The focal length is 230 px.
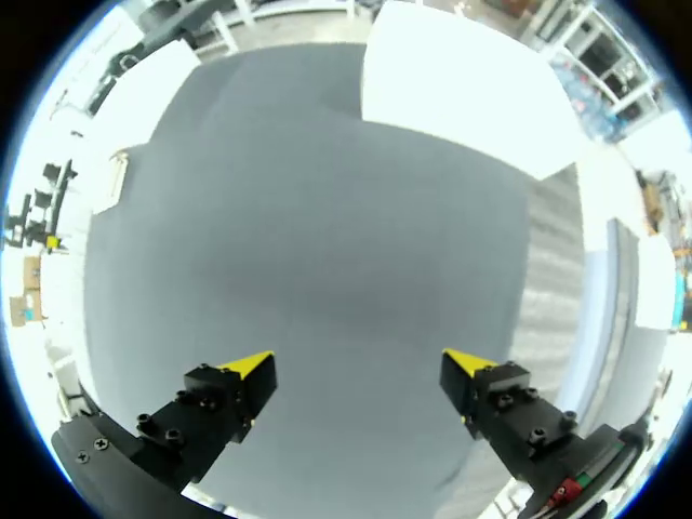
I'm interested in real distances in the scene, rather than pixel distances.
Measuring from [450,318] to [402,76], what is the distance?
1.196ft

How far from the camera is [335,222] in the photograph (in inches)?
13.17

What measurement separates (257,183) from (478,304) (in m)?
0.41

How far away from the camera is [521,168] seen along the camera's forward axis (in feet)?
1.12

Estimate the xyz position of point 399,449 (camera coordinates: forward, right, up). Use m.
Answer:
(0.313, 0.075, -0.321)

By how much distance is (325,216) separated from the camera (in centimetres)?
33.5

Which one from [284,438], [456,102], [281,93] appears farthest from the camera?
[281,93]

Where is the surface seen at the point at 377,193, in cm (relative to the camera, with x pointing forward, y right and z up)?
(33.7, 3.1, 11.6)

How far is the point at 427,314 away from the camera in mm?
327

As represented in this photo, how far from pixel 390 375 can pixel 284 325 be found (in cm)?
17.7

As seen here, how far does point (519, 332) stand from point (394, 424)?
270 mm

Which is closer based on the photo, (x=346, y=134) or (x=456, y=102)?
(x=456, y=102)

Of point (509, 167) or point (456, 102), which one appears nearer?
point (456, 102)

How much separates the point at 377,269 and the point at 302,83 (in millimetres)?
410

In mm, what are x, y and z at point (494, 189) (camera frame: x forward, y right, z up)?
(339, 243, 141)

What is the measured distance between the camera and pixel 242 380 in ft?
0.26

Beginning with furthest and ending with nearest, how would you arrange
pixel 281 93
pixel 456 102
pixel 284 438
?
1. pixel 281 93
2. pixel 284 438
3. pixel 456 102

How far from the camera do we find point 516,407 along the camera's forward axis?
0.178 ft

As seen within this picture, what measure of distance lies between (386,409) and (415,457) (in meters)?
0.14

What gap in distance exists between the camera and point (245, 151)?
342mm

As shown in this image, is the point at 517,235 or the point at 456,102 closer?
the point at 456,102

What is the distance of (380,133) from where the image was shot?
13.50 inches

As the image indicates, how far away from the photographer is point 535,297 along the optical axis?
1.078ft
